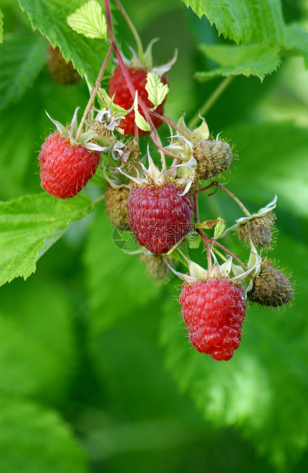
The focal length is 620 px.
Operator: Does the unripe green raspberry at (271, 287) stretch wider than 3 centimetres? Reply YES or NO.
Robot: NO
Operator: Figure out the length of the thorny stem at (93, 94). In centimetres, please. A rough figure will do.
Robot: 3 centimetres
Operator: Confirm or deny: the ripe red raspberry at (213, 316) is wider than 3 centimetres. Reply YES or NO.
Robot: NO
